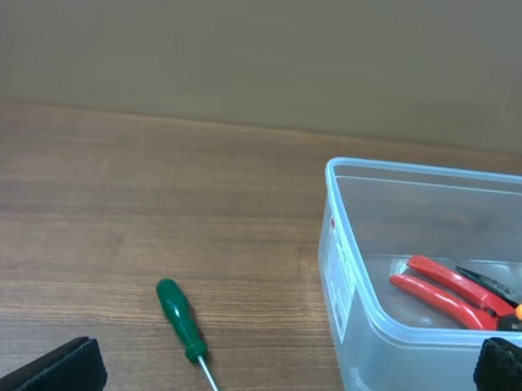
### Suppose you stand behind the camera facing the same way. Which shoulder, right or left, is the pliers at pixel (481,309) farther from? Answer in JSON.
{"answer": "left"}

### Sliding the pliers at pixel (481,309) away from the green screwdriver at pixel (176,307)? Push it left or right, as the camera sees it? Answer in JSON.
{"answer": "right"}

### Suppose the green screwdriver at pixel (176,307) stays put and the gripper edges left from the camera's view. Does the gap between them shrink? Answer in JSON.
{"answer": "yes"}

